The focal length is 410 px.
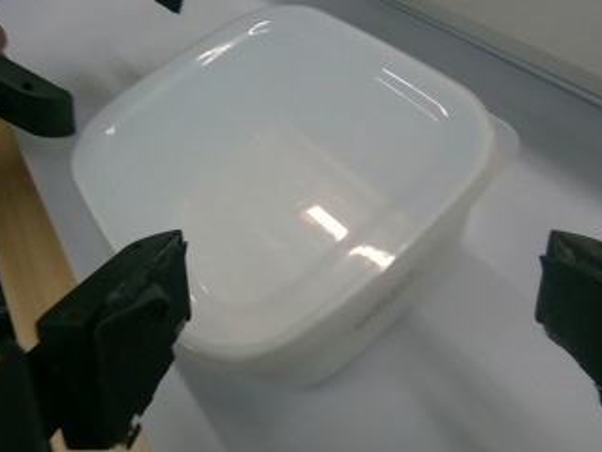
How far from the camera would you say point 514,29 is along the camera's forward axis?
197 millimetres

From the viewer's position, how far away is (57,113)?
0.135 metres

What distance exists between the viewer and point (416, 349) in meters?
0.147

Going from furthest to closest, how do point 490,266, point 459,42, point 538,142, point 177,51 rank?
point 177,51
point 459,42
point 538,142
point 490,266

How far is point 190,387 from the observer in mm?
162

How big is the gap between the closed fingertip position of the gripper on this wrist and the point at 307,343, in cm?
5.8

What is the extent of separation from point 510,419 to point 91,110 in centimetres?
28.5

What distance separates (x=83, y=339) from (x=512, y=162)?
0.580 feet

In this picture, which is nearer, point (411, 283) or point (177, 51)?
point (411, 283)

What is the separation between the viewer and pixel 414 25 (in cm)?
24.0

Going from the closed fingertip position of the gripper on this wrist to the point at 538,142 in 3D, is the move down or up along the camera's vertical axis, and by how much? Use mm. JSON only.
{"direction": "up", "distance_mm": 47}

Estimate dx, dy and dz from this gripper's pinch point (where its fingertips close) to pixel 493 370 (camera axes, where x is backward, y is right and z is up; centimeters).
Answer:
(-2.6, 5.1, -4.1)

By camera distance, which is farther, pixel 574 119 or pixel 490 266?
pixel 574 119

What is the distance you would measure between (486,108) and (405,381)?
0.135 metres

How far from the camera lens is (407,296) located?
0.158 meters

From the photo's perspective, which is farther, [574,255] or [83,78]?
[83,78]

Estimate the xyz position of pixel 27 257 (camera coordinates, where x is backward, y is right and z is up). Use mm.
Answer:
(-235, -152, -17)

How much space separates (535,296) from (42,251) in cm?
24.5

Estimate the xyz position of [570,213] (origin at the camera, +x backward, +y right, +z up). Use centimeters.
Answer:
(-15.8, 11.0, 0.5)

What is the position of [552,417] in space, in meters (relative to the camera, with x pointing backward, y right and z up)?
(-0.126, 0.081, -0.062)

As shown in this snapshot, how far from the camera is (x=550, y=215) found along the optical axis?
16.0 cm

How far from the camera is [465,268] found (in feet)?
0.518

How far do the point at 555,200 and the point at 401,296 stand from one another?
0.251 ft

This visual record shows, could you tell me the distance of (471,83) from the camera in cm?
20.6

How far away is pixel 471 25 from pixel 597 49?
2.41 inches

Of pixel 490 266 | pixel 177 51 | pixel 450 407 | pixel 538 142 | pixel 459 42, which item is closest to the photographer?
pixel 450 407

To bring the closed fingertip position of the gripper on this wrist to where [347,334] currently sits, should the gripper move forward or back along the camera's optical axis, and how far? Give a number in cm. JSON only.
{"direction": "forward", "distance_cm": 4.5}
